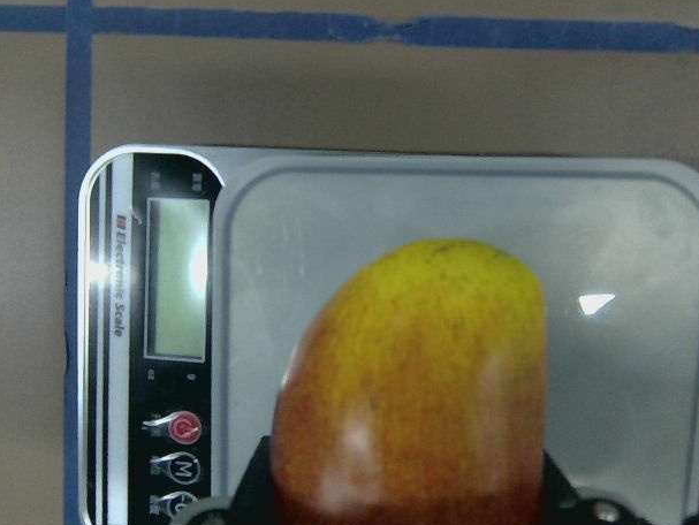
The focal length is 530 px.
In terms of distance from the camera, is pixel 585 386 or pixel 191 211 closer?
pixel 585 386

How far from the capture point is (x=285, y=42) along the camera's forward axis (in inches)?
7.50

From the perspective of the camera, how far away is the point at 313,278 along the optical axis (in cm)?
16.0

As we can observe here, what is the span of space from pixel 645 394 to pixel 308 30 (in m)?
0.161

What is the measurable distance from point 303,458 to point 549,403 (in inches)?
3.11

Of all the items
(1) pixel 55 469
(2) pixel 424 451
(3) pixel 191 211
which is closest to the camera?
(2) pixel 424 451

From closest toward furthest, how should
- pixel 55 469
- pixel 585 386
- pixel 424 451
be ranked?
1. pixel 424 451
2. pixel 585 386
3. pixel 55 469

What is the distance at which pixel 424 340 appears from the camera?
0.372ft

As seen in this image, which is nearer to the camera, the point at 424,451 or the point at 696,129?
the point at 424,451

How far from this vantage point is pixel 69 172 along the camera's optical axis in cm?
20.1

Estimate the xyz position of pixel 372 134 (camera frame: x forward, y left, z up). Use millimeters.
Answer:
(191, -8, 46)

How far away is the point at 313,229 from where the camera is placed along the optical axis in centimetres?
15.9

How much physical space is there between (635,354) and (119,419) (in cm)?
16.7

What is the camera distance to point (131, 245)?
179 mm

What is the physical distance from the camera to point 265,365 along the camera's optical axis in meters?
0.164

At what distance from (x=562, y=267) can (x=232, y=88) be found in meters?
0.129

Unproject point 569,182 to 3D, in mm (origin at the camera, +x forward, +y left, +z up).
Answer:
(151, -62, 23)

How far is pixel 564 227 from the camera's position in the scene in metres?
0.152

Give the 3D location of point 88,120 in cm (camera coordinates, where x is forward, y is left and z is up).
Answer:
(19.9, 9.7, 5.3)

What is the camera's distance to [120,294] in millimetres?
181

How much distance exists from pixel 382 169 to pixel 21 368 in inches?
6.47

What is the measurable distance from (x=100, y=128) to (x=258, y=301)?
0.097m

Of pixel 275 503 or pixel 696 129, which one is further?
pixel 696 129
